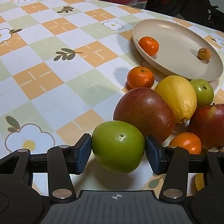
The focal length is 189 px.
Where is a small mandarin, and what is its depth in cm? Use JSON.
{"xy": [149, 45], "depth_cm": 31.4}
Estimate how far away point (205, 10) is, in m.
1.07
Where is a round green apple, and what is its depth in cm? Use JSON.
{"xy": [118, 146], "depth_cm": 13.5}
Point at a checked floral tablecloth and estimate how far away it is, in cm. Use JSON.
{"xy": [20, 65], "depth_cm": 25.8}
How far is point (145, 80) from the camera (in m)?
0.25
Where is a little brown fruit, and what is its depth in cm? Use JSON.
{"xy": [204, 54], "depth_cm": 35.8}
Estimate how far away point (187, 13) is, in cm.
128.3
